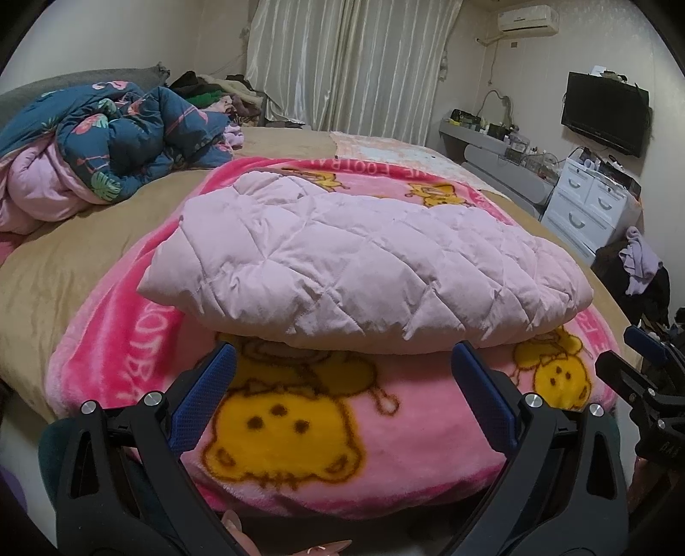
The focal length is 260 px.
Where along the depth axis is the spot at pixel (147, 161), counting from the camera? approximately 65.0 centimeters
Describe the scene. A folded, pale pink quilted item lies on a bright pink blanket with yellow cartoon animals, spread over a bed. A crumpled patterned duvet and a pile of clothes are further back, with curtains, a wall-mounted TV and white drawers around the room. Dark gripper jaws with blue pads reach in from the bottom.
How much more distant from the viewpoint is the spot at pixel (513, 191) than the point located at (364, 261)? approximately 140.2 centimeters
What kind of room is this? It looks like a bedroom.
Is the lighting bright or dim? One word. Dim
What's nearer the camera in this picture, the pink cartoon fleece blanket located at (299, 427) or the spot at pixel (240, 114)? the pink cartoon fleece blanket located at (299, 427)
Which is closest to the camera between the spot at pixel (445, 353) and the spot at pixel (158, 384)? the spot at pixel (158, 384)
